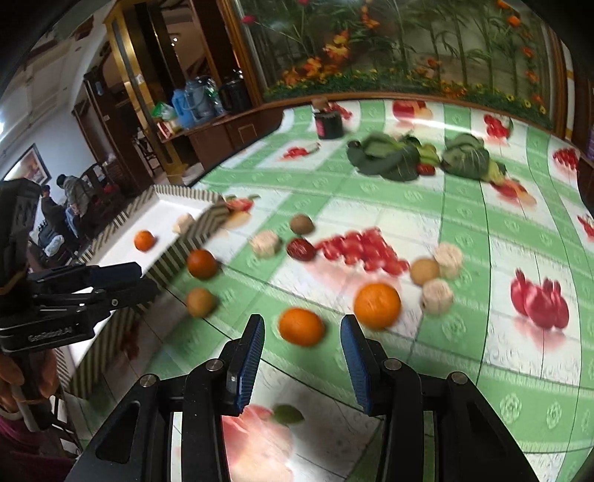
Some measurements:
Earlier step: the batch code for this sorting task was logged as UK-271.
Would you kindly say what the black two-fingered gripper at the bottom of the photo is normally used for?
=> Grasping and picking up objects.
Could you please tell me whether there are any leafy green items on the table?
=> Yes, there are.
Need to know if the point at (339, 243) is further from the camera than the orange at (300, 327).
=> Yes.
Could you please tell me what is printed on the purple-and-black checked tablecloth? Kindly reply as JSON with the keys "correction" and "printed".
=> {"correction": "The tablecloth is green and white, not purple and black.", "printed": "pictures of fruit"}
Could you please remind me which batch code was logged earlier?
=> UK-271
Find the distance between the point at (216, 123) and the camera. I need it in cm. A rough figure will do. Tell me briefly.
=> Estimated at 120 centimetres.
